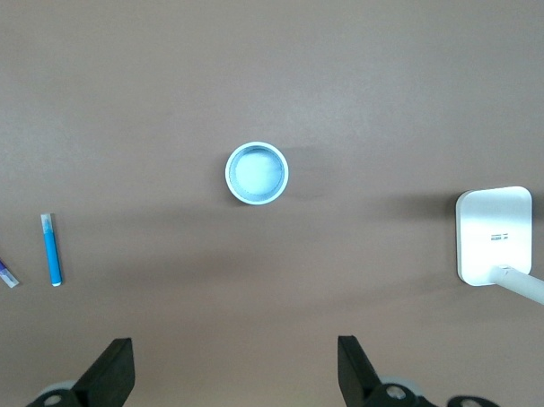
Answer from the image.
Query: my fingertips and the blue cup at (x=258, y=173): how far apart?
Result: 43.6 centimetres
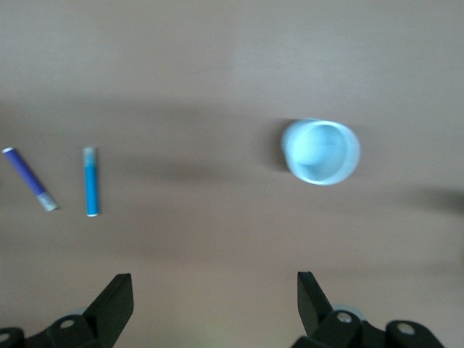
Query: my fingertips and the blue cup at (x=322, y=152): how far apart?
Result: 35.7 centimetres
